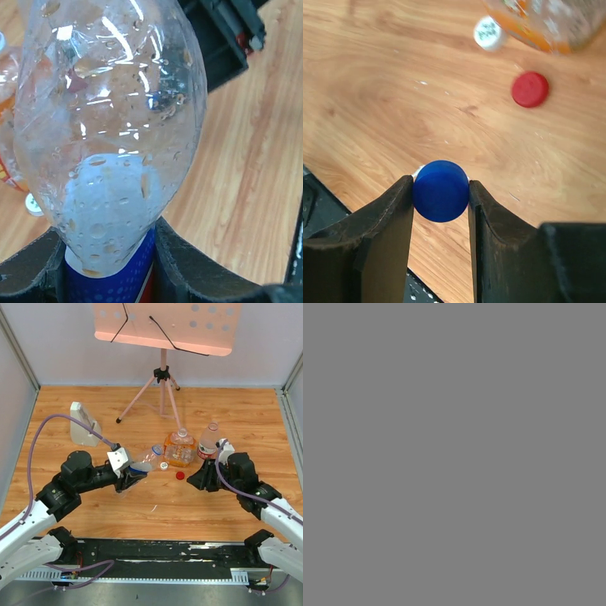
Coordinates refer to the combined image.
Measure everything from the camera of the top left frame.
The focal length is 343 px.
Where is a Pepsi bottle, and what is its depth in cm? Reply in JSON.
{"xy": [111, 122], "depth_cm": 7.0}
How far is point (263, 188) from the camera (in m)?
0.403
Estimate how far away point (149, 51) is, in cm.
7.5
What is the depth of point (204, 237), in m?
0.378
